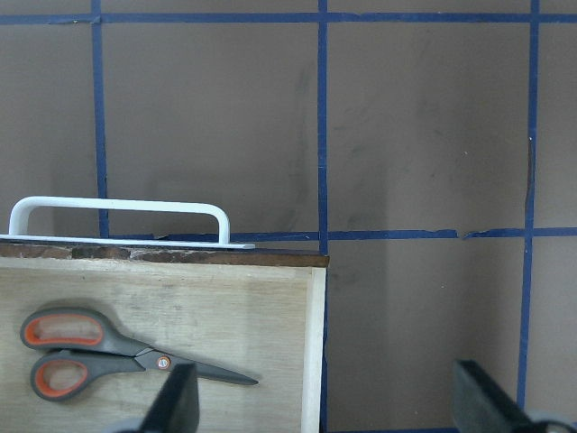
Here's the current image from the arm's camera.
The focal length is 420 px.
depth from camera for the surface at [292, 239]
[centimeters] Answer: 47.7
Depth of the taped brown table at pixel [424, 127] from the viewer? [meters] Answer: 0.472
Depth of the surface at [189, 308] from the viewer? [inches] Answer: 14.1
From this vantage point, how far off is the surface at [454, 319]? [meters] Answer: 0.492
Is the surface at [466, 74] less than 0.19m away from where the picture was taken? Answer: Nope
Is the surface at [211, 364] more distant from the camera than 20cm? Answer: Yep
